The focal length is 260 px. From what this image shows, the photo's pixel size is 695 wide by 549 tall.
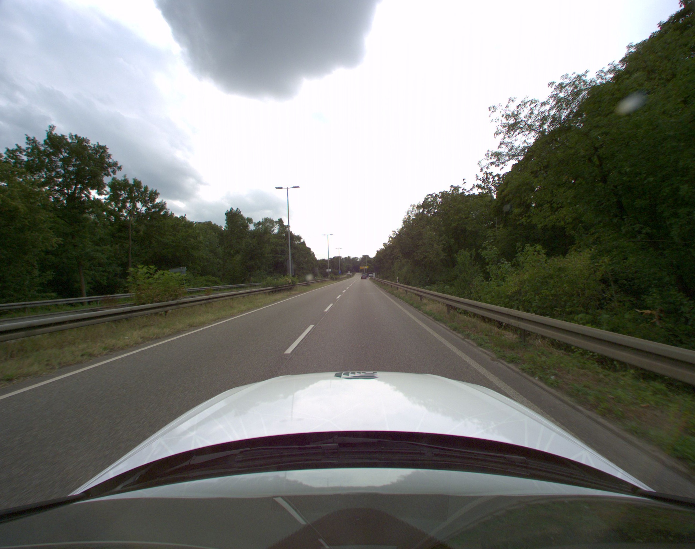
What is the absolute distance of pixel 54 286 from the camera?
27899 mm

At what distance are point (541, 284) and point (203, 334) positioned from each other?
416 inches

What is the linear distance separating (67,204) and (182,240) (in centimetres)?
1448

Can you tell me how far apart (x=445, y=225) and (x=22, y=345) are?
31.8m

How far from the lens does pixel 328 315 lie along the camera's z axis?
10.1m

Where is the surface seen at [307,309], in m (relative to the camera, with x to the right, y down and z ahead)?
(-2.06, 1.64, 11.89)

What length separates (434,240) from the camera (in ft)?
85.5

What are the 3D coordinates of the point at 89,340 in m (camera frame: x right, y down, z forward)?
(-5.96, 1.52, 5.90)

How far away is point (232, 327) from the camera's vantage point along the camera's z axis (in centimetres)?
783

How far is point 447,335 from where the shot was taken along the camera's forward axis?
254 inches

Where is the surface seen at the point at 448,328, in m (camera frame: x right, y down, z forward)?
(2.58, 1.46, 6.96)

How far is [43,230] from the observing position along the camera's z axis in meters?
17.1

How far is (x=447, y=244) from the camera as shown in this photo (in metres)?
27.4

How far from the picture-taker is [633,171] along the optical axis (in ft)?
16.2

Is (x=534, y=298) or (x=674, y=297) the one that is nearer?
(x=674, y=297)

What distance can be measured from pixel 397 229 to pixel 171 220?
40887 mm

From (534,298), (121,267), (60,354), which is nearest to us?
(60,354)

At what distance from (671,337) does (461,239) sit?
25.8 m

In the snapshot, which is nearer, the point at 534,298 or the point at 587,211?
the point at 587,211

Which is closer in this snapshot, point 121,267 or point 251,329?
point 251,329

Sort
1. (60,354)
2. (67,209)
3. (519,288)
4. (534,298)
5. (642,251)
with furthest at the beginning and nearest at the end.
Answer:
(67,209) → (519,288) → (534,298) → (642,251) → (60,354)

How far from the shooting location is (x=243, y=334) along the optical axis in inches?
272

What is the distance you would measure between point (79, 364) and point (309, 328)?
4.63m
